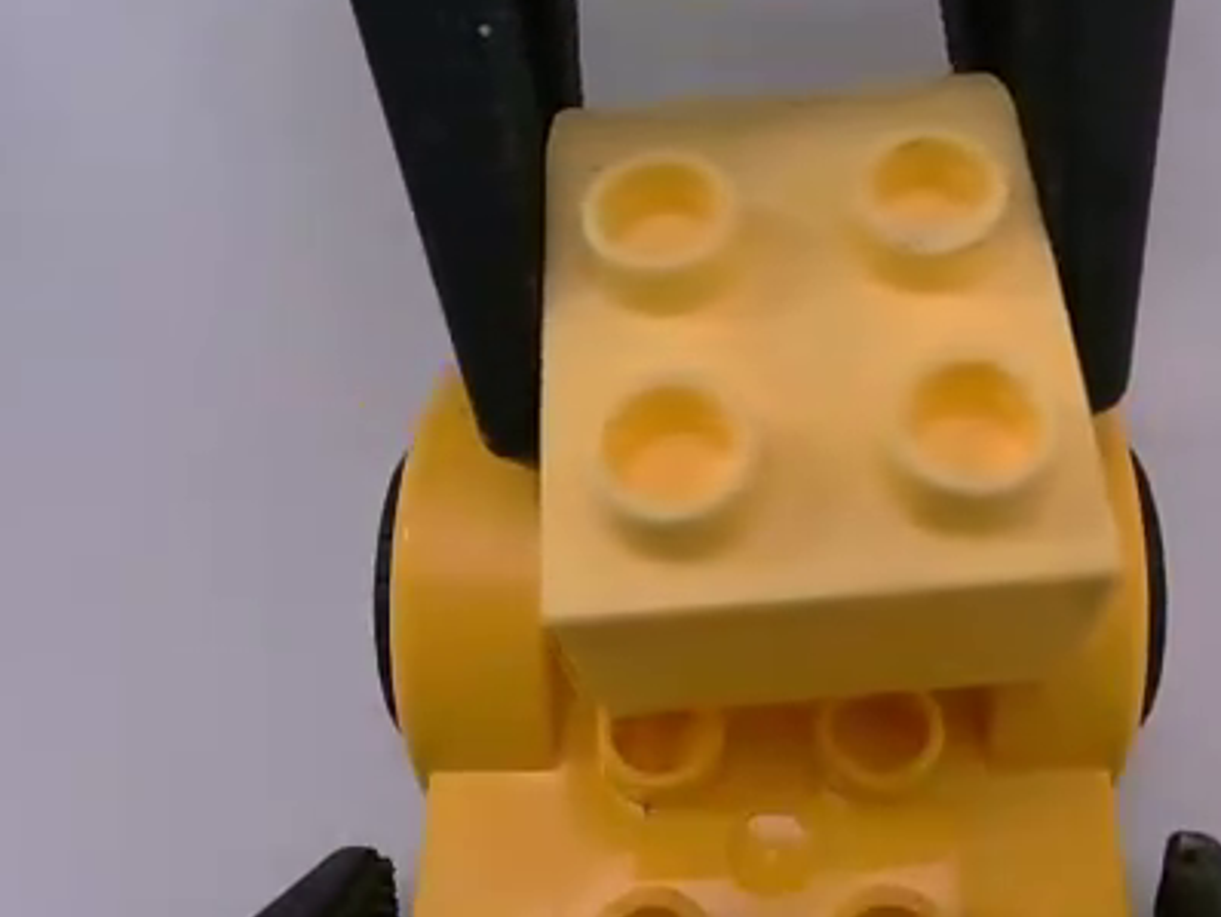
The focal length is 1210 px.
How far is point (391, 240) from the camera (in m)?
0.15
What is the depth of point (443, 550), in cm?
8.5
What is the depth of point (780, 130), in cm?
8.2
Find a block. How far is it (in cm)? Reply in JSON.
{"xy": [823, 486], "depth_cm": 7.0}
